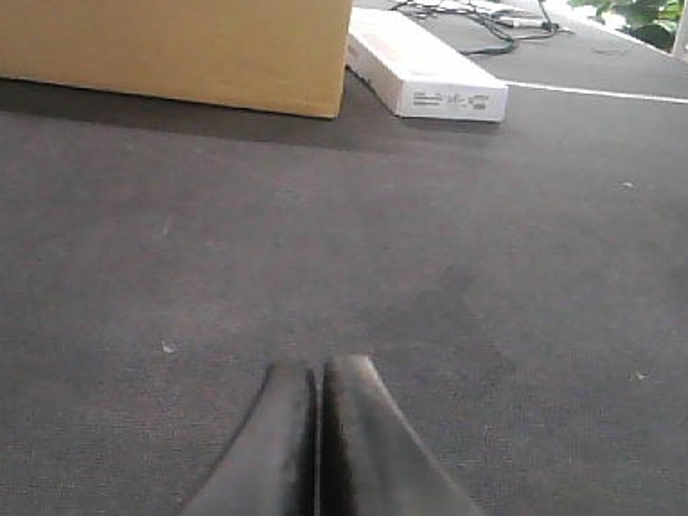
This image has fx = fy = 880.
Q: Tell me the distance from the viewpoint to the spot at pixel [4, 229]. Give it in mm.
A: About 602 mm
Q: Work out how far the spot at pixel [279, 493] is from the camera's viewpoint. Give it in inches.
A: About 3.3 in
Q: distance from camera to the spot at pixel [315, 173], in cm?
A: About 80.6 cm
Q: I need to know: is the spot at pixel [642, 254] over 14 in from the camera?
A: Yes
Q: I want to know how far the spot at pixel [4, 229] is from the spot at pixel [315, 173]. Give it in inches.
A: About 11.6 in
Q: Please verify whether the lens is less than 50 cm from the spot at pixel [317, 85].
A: No
